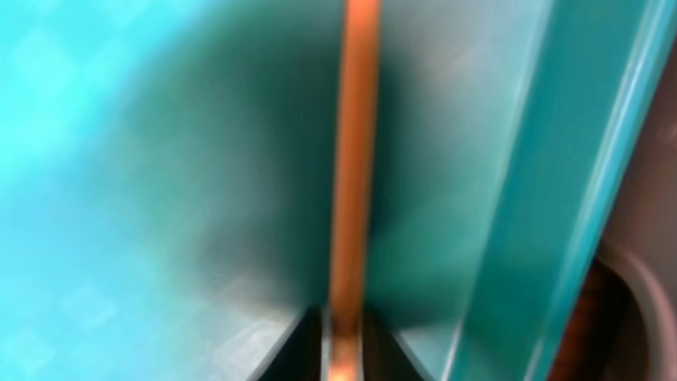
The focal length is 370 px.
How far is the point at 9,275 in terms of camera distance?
9.5 cm

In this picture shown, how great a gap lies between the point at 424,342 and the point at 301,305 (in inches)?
1.31

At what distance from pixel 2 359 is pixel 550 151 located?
0.151m

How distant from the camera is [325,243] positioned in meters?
0.088

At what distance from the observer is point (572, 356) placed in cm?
8.5

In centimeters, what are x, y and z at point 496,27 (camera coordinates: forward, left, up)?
(7.6, -3.3, 3.4)

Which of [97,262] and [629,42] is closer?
[629,42]

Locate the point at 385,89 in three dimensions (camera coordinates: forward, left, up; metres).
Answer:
(0.080, -0.010, 0.022)

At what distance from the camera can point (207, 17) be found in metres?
0.079

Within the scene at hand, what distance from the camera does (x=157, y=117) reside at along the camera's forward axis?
3.30 inches

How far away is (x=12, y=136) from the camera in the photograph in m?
0.086

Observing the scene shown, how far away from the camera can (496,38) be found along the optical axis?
0.252ft

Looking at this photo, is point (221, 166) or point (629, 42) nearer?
point (629, 42)

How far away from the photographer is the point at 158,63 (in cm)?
8.1

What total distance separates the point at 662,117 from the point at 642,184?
13mm

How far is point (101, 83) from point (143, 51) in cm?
1.3

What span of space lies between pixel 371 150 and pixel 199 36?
0.148 feet

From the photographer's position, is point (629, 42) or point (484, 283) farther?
point (484, 283)

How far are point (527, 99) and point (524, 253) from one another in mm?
34

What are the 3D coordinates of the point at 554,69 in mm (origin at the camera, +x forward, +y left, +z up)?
(75, -45, 25)

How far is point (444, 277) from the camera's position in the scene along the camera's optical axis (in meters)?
0.089
